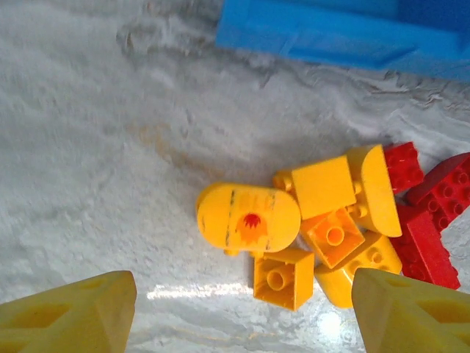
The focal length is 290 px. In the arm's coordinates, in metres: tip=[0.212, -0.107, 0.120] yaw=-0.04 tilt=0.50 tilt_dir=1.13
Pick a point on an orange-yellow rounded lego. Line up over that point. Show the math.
Orange-yellow rounded lego: pixel (255, 220)
Spot straight below the gripper: (215, 238)
Error right in the picture ≈ 0.024 m
Error up in the picture ≈ 0.010 m
Picture right, in the arm's axes = (cos(yaw), sin(yaw)) = (cos(-0.04), sin(-0.04)) = (0.999, -0.040)
Picture up, in the arm's axes = (-sin(yaw), cos(yaw)) = (0.040, 0.999)
Move = error right × picture right + error up × picture up = 0.024 × (0.999, -0.040) + 0.010 × (0.040, 0.999) = (0.024, 0.009) m
Goal = tip + move = (0.212, -0.107) + (0.024, 0.009) = (0.236, -0.098) m
Length of the move = √(0.024² + 0.009²) = 0.026 m
Lined up before moving (within 0.02 m)? 0.026 ≥ 0.02, so no
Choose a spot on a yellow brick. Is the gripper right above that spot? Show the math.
Yellow brick: pixel (322, 187)
Spot straight below the gripper: (215, 238)
Error right in the picture ≈ 0.067 m
Error up in the picture ≈ 0.029 m
Picture right, in the arm's axes = (cos(yaw), sin(yaw)) = (cos(-0.04), sin(-0.04)) = (0.999, -0.040)
Picture up, in the arm's axes = (-sin(yaw), cos(yaw)) = (0.040, 0.999)
Move = error right × picture right + error up × picture up = 0.067 × (0.999, -0.040) + 0.029 × (0.040, 0.999) = (0.068, 0.026) m
Goal = tip + move = (0.212, -0.107) + (0.068, 0.026) = (0.280, -0.081) m
Length of the move = √(0.068² + 0.026²) = 0.073 m
Lined up (within 0.02 m)? 0.073 ≥ 0.02, so no
